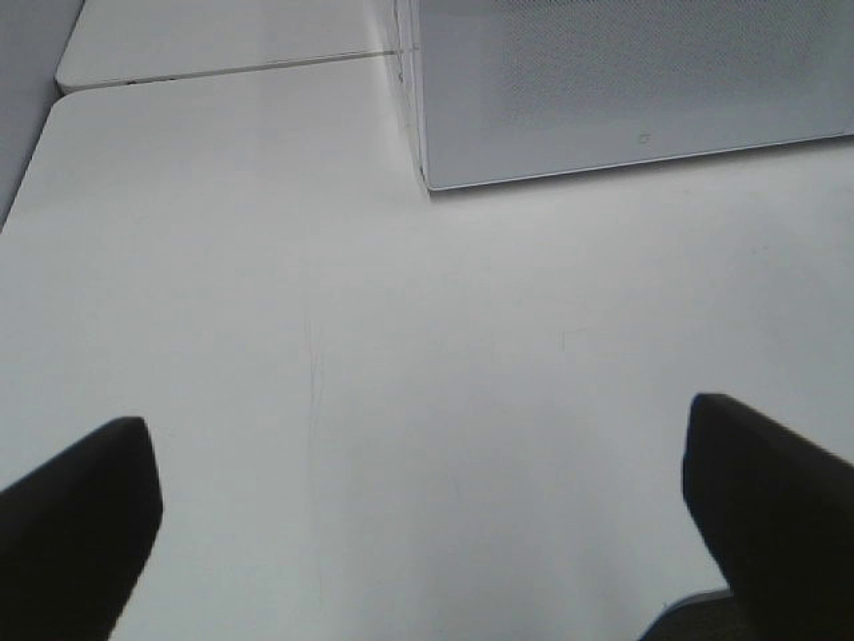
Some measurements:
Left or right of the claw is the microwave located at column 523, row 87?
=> right
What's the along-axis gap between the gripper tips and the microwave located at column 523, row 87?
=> 37.5 cm
